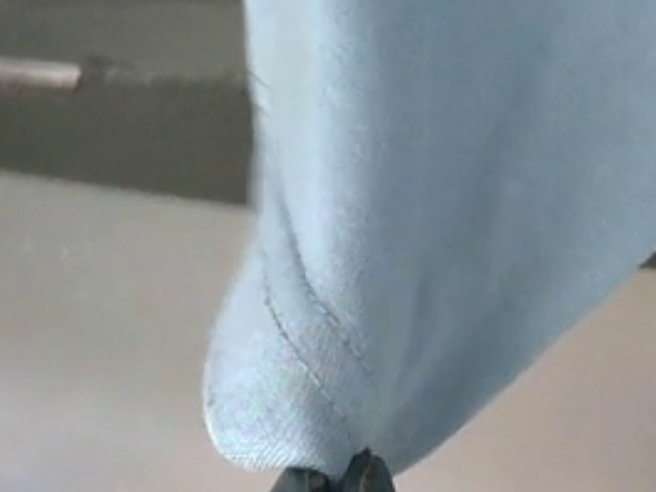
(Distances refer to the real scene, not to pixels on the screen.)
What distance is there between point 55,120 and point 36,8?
1.87 inches

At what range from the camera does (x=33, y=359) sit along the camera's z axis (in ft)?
1.799

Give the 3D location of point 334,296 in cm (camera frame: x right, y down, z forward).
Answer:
(0.1, 0.8, 14.2)

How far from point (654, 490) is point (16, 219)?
1.009 ft

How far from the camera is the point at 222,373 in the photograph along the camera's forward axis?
0.143 metres

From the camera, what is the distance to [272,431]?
13.7cm

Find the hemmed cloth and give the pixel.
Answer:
(555, 65)

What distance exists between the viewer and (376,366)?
5.65 inches

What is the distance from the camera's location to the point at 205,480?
55.0 centimetres

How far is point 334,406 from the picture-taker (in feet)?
0.454

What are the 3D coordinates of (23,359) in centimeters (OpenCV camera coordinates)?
(-17.1, 6.4, 55.4)

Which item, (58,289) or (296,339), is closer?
(296,339)

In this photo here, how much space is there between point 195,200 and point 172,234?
3.0cm

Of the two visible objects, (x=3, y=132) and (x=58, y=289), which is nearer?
(x=3, y=132)

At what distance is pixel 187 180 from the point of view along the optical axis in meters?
0.382

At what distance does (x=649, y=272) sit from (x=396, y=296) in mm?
185

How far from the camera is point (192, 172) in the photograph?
0.379 metres
